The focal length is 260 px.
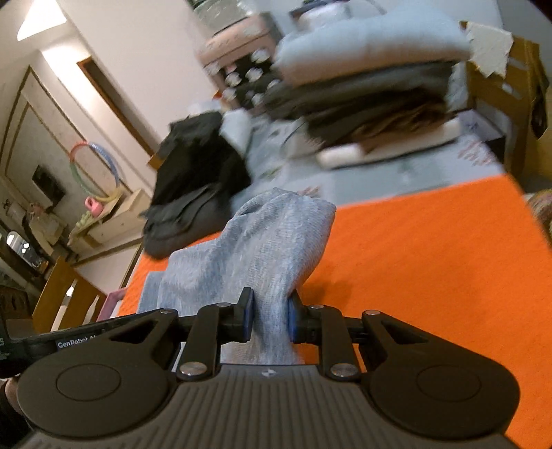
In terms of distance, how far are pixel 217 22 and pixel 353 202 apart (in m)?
0.816

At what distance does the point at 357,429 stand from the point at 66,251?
16.990 ft

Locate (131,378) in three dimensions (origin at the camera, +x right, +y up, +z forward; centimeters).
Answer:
(-3.3, -3.4, 4.7)

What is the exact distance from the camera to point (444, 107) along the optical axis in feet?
0.963

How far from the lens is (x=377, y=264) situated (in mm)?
297

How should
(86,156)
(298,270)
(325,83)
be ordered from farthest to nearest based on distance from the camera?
1. (86,156)
2. (325,83)
3. (298,270)

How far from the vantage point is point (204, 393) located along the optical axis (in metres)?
0.048

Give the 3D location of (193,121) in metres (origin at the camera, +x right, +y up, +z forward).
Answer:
(-0.215, 0.310, 0.640)

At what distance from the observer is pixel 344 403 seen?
45 mm

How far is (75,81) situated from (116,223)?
1.799 metres

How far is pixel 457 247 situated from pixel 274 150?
48.9 cm

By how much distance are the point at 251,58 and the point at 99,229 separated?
317.9 centimetres

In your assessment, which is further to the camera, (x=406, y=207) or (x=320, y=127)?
(x=320, y=127)

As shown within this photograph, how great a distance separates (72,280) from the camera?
0.759m

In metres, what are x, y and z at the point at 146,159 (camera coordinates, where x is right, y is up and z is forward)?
(-1.486, 0.871, 2.700)

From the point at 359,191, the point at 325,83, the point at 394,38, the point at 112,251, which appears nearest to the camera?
the point at 394,38

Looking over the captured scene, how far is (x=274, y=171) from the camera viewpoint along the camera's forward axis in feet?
1.829

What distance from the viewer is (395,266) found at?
0.924ft

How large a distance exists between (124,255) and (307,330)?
3.058 metres

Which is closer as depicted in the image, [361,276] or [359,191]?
[361,276]

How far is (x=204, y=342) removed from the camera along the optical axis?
0.069 meters

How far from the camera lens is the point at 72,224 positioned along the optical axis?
3.468 m

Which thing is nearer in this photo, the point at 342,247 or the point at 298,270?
the point at 298,270
